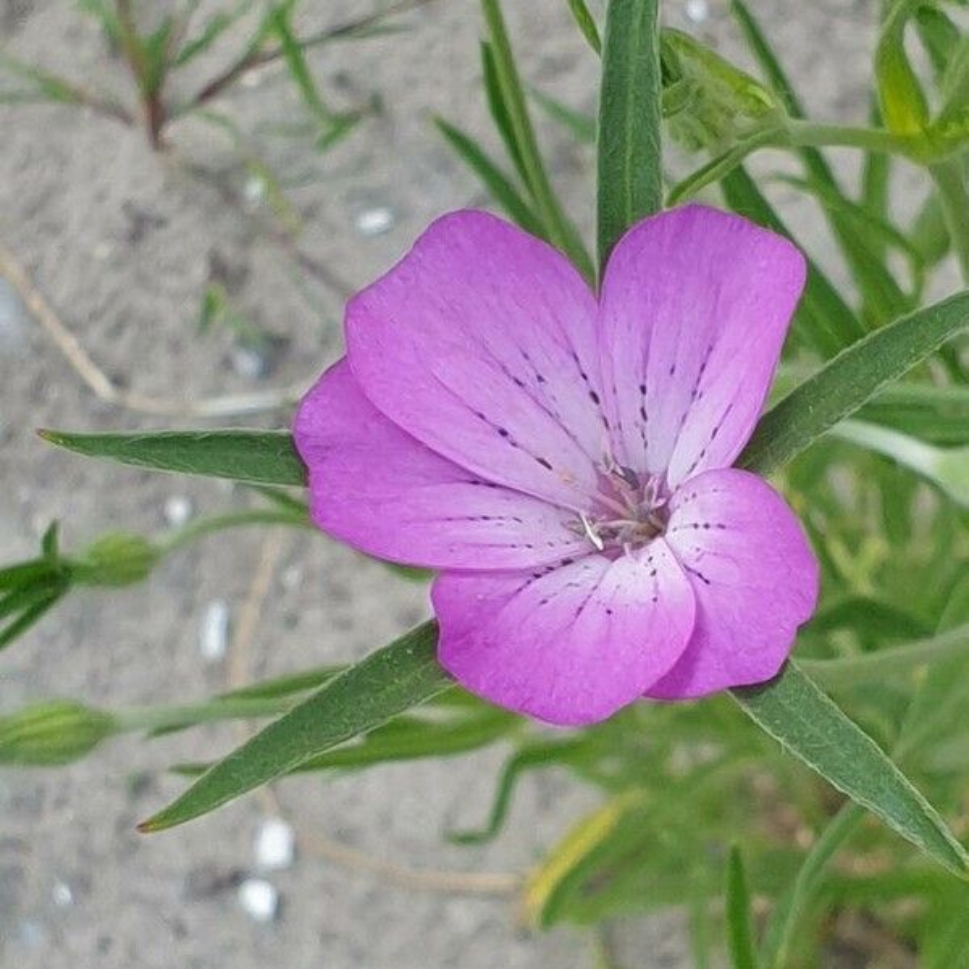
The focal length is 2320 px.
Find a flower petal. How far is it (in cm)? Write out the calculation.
Position in the image: (488, 354)
Endpoints: (411, 251), (585, 503)
Size in the image = √((585 - 411)² + (503 - 251)²) = 306 px
Physical size ≈ 2.3 cm
Depth = focal length · physical size / size in the image = 2320 · 2.3 / 306 = 17.4 cm
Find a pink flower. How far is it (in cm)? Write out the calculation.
Position in the image: (572, 459)
Endpoints: (422, 236), (722, 687)
Size in the image = √((722 - 422)² + (687 - 236)²) = 542 px
Physical size ≈ 4.0 cm
Depth = focal length · physical size / size in the image = 2320 · 4.0 / 542 = 17.1 cm
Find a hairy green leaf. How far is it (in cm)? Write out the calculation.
Position in the image: (320, 725)
Endpoints: (139, 829), (433, 651)
Size in the image = √((433 - 139)² + (829 - 651)²) = 344 px
Physical size ≈ 2.4 cm
Depth = focal length · physical size / size in the image = 2320 · 2.4 / 344 = 16.2 cm
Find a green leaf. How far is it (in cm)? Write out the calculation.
Position in the image: (407, 740)
Endpoints: (178, 772), (520, 721)
Size in the image = √((520 - 178)² + (772 - 721)²) = 346 px
Physical size ≈ 3.4 cm
Depth = focal length · physical size / size in the image = 2320 · 3.4 / 346 = 22.8 cm
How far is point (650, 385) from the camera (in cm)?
17.4
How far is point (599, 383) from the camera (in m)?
0.178
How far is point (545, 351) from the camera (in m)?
0.175
